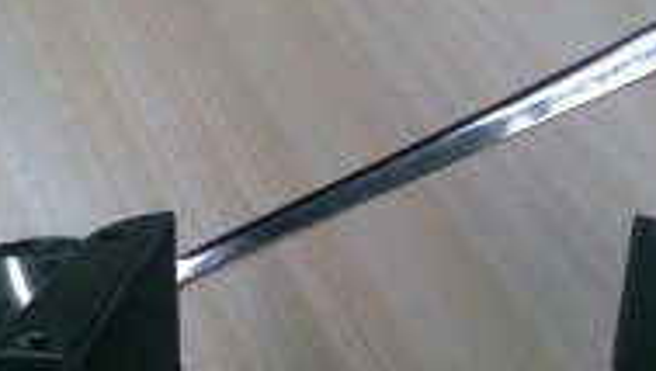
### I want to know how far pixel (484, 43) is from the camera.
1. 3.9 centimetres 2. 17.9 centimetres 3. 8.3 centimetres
2.

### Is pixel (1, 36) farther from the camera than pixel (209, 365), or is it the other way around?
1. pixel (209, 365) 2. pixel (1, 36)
2.

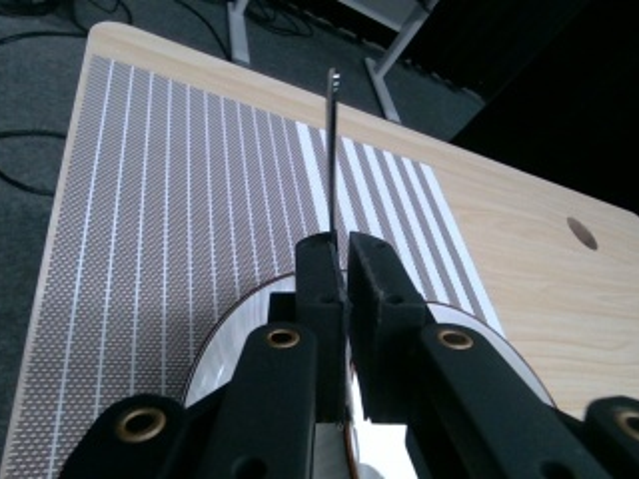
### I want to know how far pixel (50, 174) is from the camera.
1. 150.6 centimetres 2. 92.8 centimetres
2.

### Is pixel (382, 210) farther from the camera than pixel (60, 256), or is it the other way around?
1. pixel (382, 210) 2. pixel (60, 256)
1.

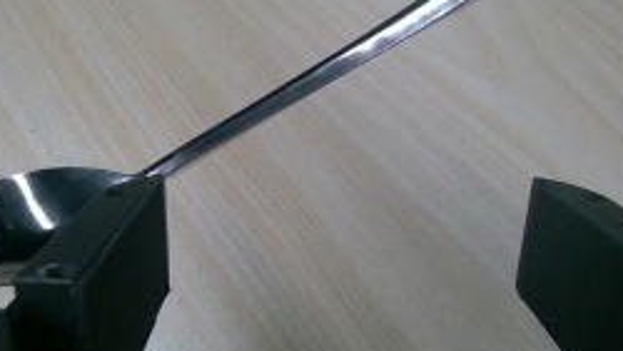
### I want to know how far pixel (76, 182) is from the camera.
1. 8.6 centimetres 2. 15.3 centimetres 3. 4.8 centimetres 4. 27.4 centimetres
2.

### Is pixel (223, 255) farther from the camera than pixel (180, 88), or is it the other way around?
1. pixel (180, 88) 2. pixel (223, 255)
1.

